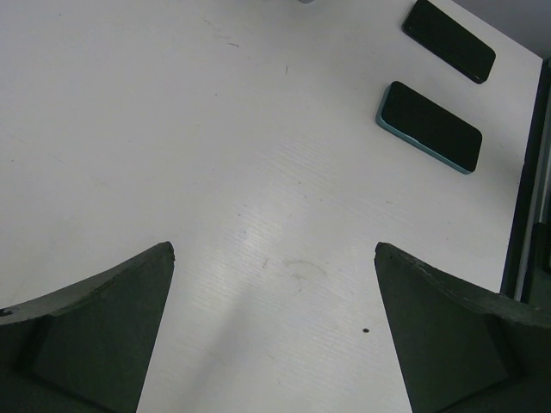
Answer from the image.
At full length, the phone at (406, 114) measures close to 147 mm.
